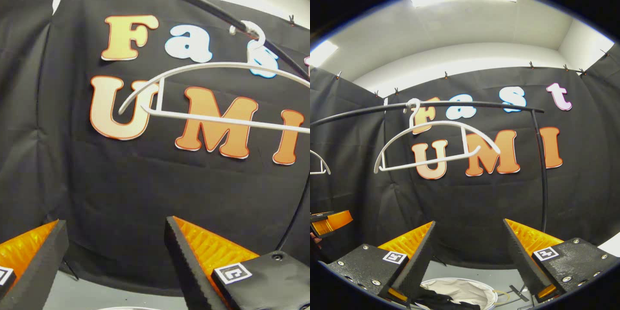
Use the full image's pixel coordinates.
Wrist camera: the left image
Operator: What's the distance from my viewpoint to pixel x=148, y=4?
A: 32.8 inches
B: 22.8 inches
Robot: A
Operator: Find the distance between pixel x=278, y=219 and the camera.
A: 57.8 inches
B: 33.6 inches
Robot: B
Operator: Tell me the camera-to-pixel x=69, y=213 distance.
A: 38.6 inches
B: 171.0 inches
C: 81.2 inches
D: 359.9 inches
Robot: A
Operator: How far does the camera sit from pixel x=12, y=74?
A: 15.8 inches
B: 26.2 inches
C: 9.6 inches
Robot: B
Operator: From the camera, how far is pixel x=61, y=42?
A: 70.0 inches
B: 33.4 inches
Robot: B
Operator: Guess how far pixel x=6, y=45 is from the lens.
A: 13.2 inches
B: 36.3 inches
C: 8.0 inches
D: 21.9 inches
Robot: D
